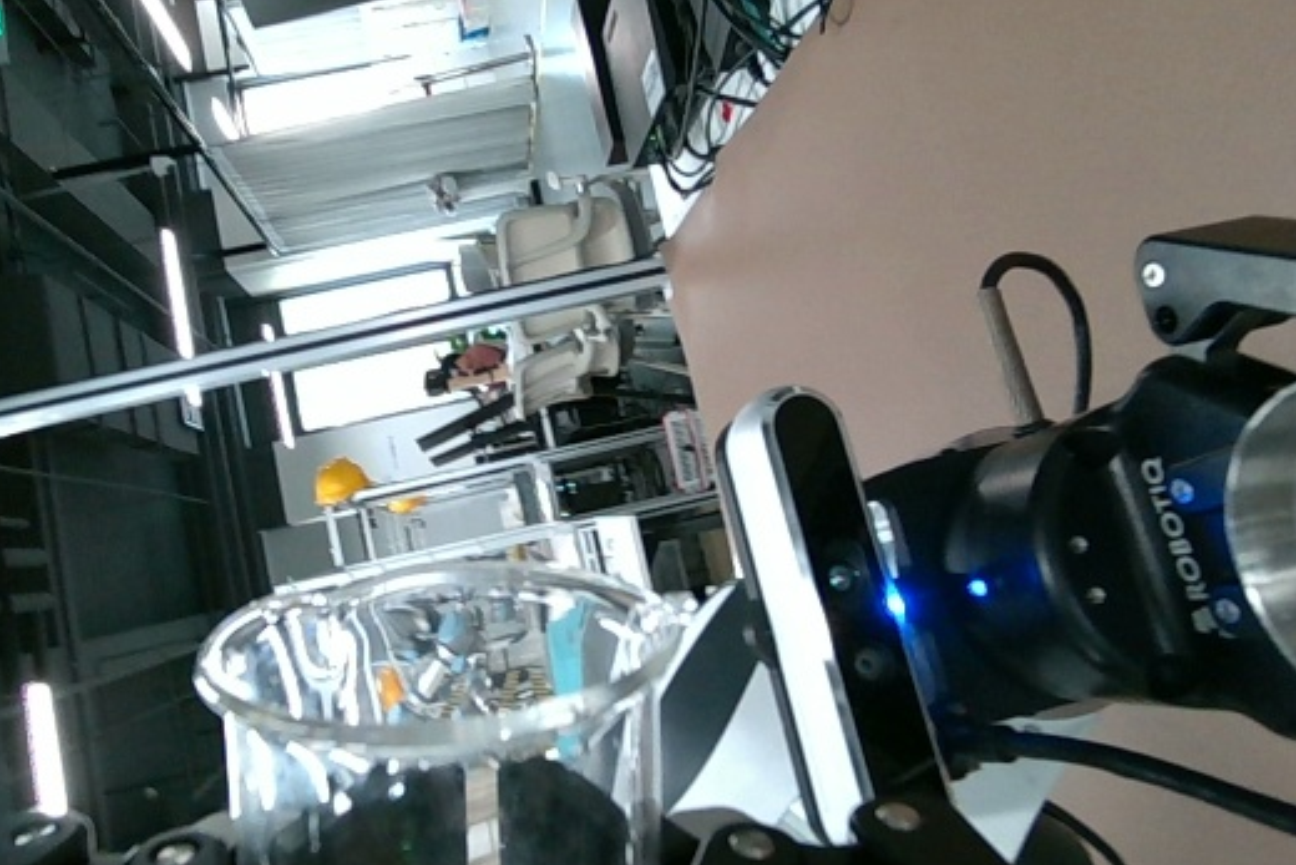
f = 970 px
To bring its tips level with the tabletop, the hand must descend 334 mm.
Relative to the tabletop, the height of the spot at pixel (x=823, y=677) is 255 mm.
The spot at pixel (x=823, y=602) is 252 mm above the tabletop.
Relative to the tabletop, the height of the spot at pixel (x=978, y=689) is 208 mm.
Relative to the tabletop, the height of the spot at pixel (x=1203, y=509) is 182 mm.
